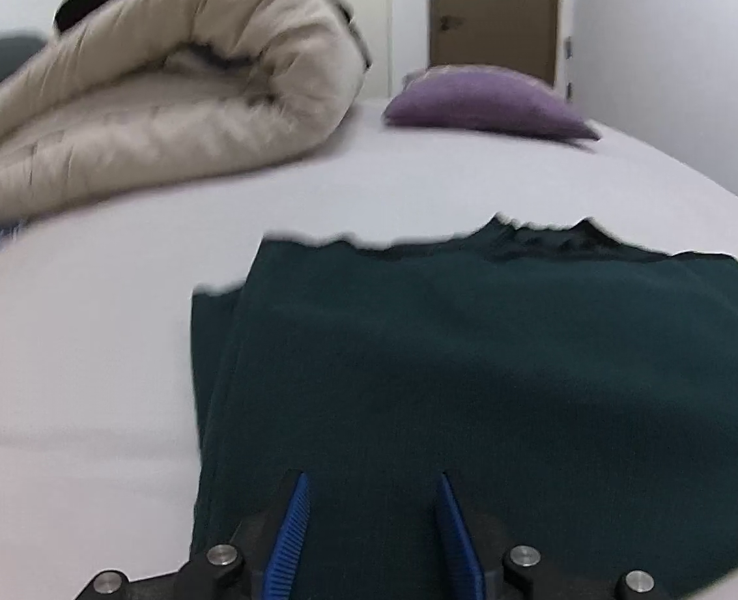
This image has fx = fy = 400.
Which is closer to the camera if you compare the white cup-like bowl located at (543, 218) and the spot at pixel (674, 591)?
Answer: No white cup-like bowl visible.
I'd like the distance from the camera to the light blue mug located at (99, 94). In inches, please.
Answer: Not in view.
